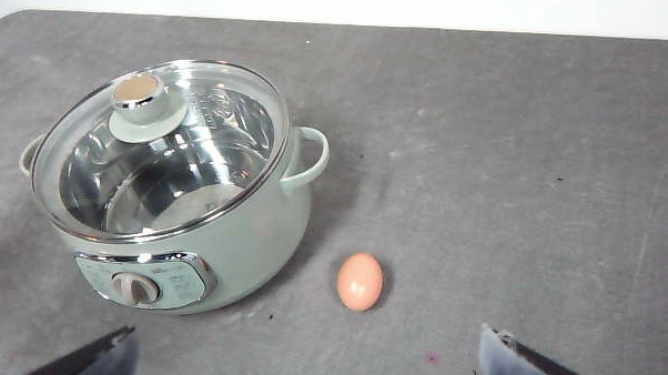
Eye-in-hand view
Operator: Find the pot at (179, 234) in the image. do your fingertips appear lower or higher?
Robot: Lower.
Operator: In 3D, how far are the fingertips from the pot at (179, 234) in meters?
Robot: Approximately 0.286 m.
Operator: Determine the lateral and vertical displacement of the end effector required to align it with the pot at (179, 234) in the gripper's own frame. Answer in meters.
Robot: 0.112 m to the left and 0.064 m down.
